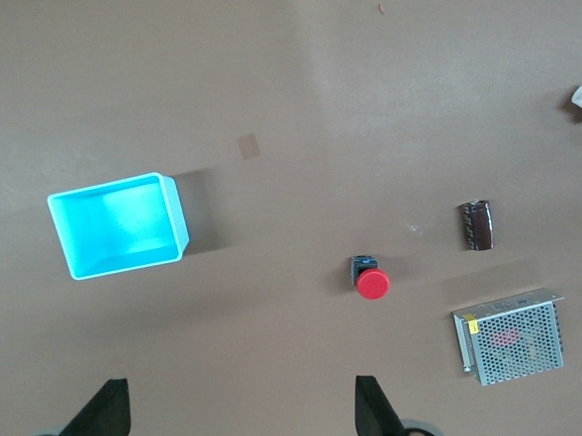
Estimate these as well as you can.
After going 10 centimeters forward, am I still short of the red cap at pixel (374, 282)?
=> Yes
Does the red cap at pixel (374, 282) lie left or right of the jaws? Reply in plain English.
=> Hmm, right.
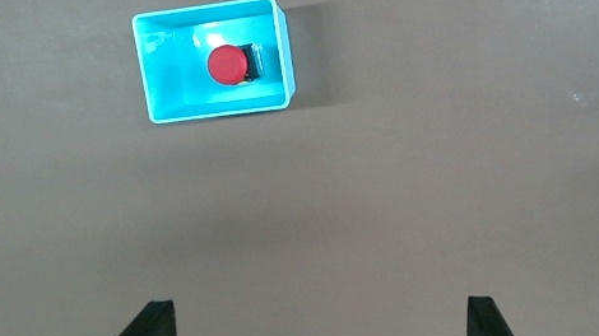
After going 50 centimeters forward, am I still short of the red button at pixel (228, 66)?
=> No
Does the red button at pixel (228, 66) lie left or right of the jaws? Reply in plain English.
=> Hmm, left.
